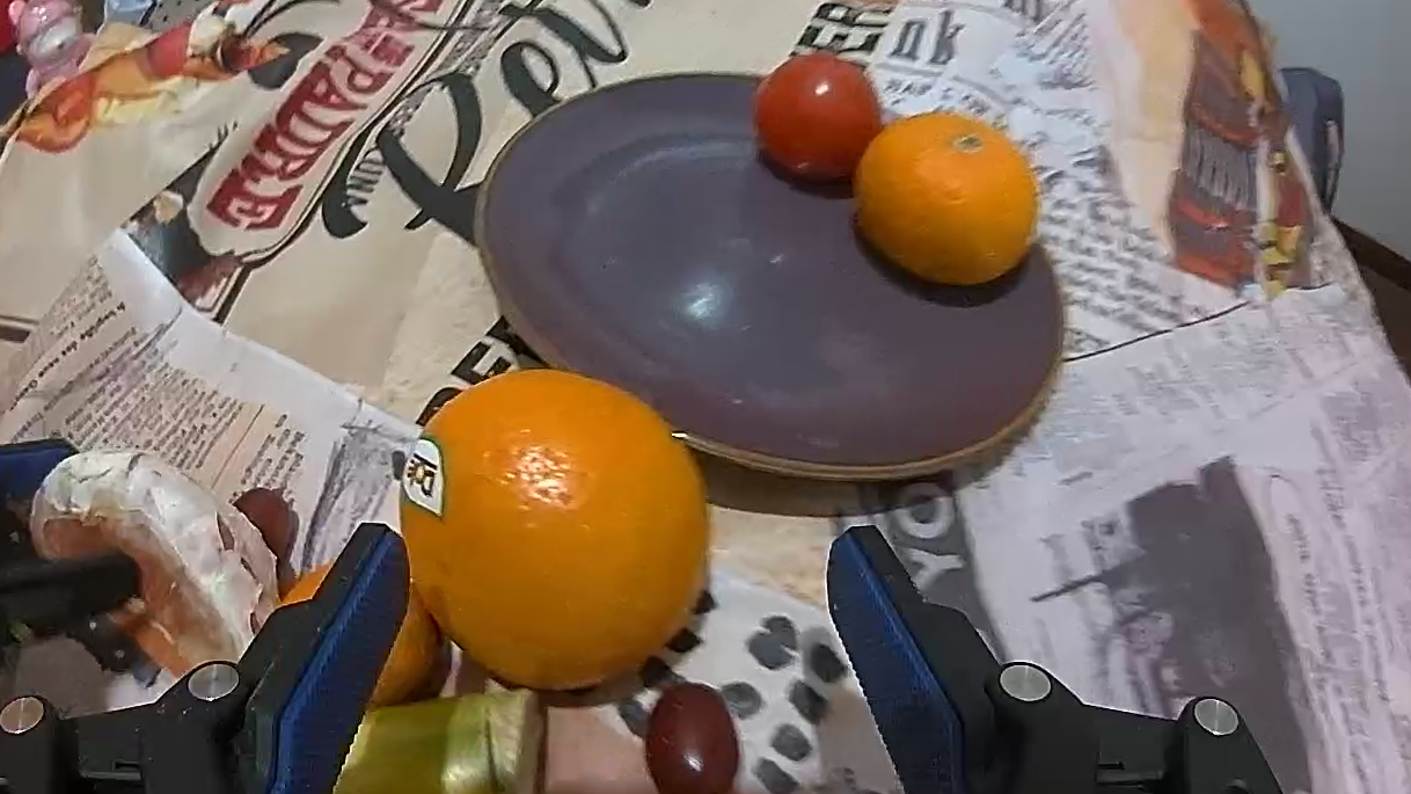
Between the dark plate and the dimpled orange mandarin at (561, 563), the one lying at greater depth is the dark plate.
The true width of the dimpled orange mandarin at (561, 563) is 5 centimetres.
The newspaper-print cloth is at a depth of 16 centimetres.
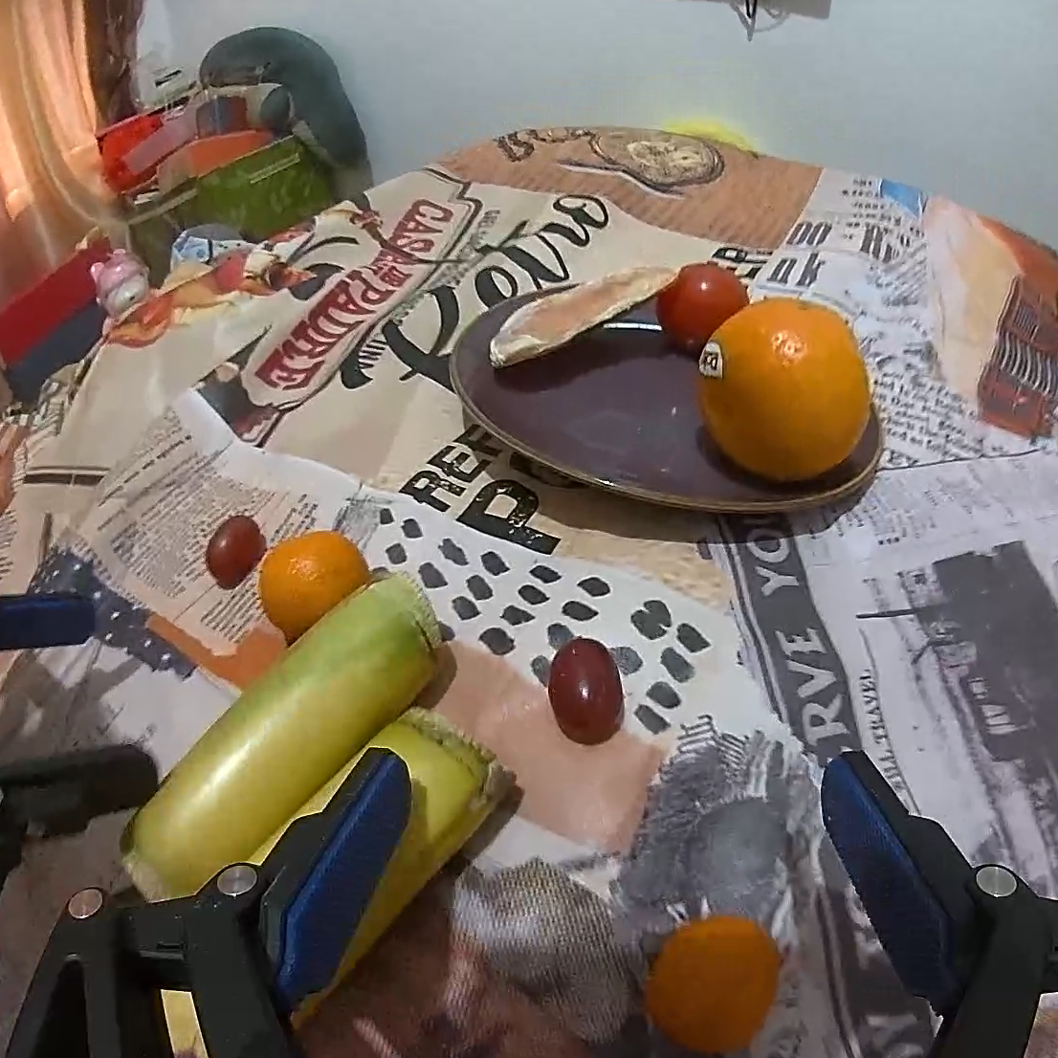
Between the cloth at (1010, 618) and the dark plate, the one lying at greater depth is the dark plate.
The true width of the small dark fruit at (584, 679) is 2 centimetres.
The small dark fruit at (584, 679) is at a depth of 16 centimetres.
